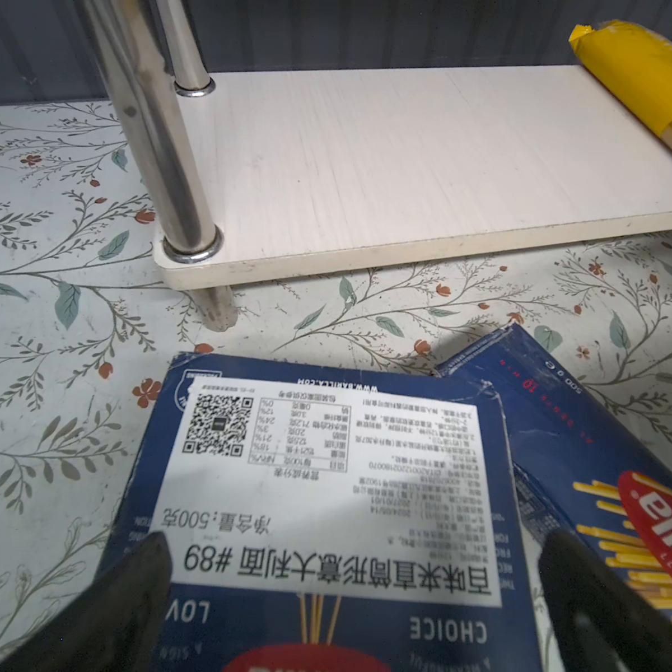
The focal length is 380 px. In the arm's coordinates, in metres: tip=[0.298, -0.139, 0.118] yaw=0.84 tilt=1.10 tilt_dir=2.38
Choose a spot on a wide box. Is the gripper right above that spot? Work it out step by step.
Wide box: at (330, 484)
Going straight down, the gripper lands at: (346, 571)
Offset right in the picture ≈ -0.006 m
Offset up in the picture ≈ 0.024 m
Picture right, in the arm's axes = (cos(yaw), sin(yaw)) = (cos(0.84), sin(0.84)) = (0.667, 0.745)
Picture up, in the arm's axes = (-sin(yaw), cos(yaw)) = (-0.745, 0.667)
Move = offset right × picture right + offset up × picture up = -0.006 × (0.667, 0.745) + 0.024 × (-0.745, 0.667) = (-0.022, 0.012) m
Goal = tip + move = (0.298, -0.139) + (-0.022, 0.012) = (0.276, -0.127) m
Length of the move = √((-0.022)² + 0.012²) = 0.025 m
Lined up (within 0.02 m)? 0.025 ≥ 0.02, so no
